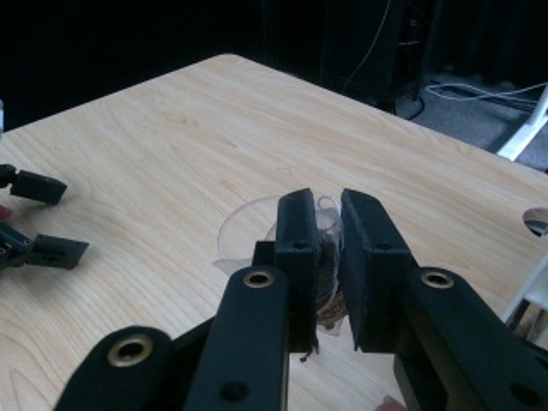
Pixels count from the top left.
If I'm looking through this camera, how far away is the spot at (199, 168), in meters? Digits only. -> 0.409
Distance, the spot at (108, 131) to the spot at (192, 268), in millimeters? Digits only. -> 256
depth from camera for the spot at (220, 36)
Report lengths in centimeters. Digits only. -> 133.9
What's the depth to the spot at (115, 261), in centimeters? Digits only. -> 31.4
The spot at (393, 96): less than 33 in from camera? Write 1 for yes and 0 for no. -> 0
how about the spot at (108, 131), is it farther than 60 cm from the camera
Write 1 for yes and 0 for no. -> 0
